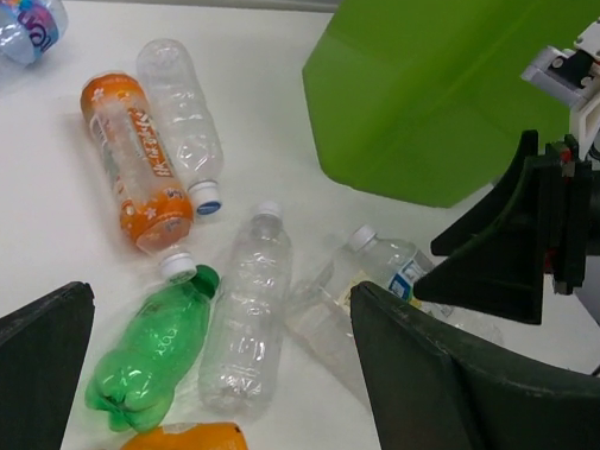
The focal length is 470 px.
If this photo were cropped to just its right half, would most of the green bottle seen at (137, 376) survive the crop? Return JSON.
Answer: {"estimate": "no"}
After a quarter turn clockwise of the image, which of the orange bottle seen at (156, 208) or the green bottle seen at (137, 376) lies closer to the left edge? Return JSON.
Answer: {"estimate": "the green bottle"}
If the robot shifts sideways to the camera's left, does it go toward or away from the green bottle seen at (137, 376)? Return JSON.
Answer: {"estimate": "toward"}
